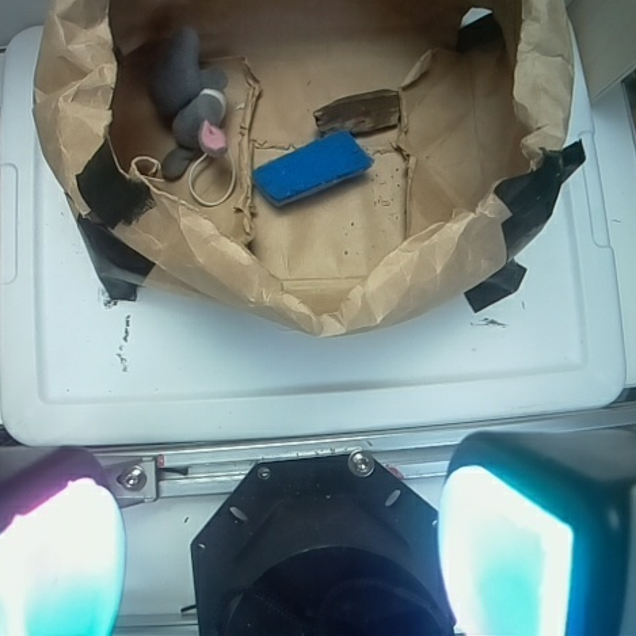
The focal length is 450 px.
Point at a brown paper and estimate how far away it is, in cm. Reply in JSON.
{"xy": [360, 256], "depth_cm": 29.2}
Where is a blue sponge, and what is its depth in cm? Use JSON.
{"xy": [330, 160], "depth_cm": 28.1}
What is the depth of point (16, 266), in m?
0.296
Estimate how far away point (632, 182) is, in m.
0.294
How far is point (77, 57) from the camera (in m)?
0.196
